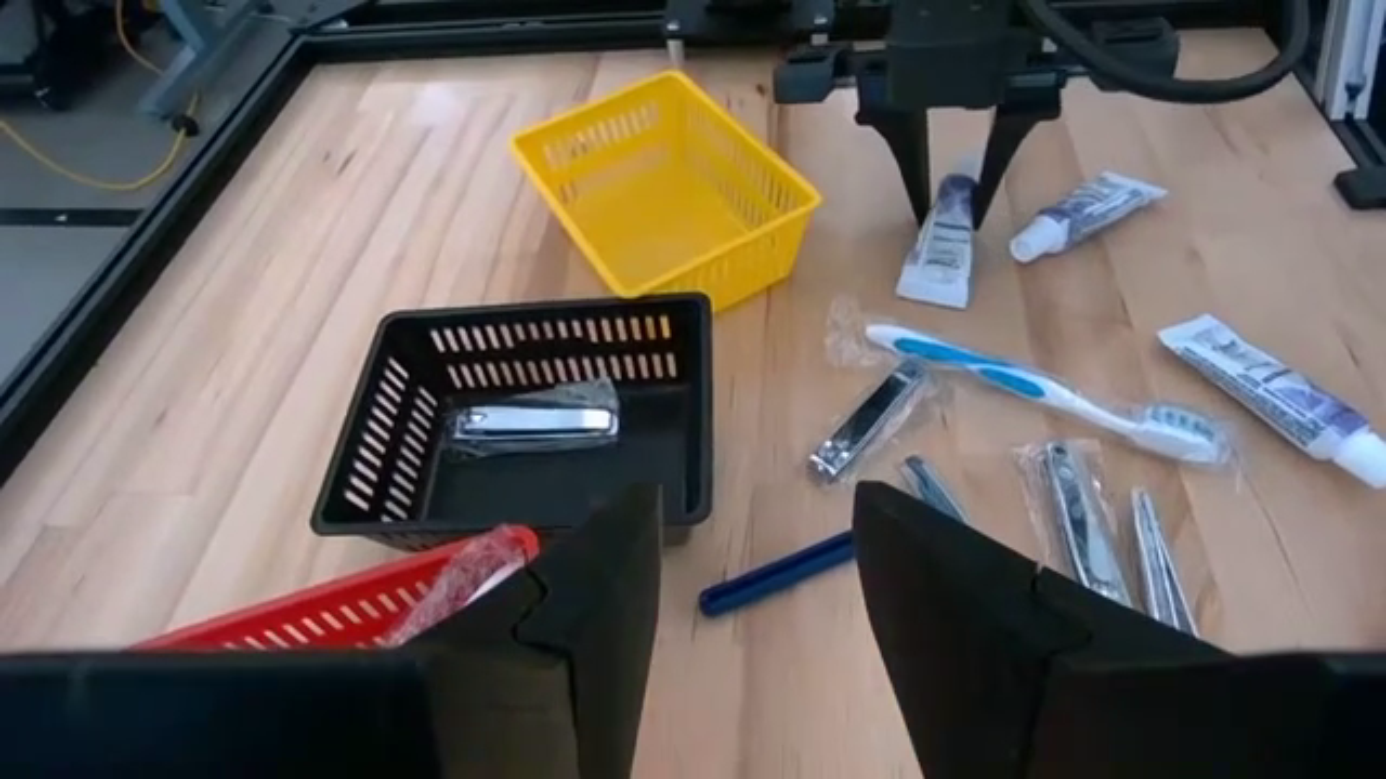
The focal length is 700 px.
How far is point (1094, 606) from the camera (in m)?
0.07
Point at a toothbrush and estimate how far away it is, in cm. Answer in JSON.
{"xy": [1166, 429], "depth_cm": 29.8}
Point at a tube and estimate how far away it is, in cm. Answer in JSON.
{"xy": [1311, 418], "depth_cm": 28.9}
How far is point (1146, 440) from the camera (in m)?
0.30
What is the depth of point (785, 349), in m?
0.36
